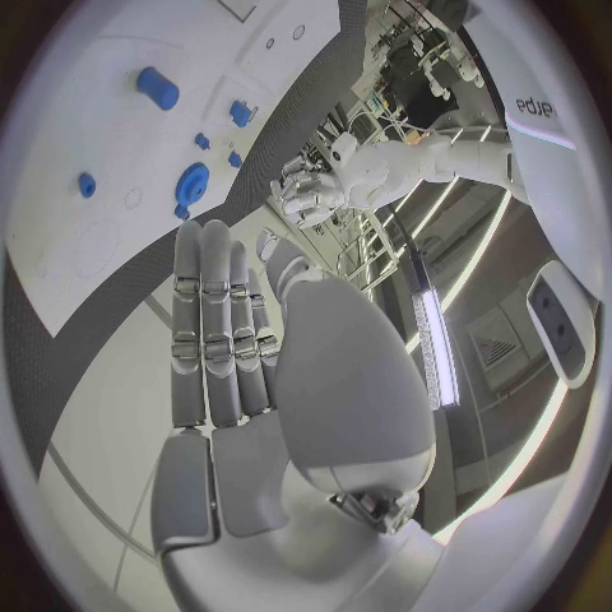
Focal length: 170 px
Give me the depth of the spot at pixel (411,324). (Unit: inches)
91.2 inches
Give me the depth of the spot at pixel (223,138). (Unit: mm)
204 millimetres
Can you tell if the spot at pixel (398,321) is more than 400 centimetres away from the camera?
no
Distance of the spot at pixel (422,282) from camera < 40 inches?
yes
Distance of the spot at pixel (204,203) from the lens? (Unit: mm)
302 millimetres
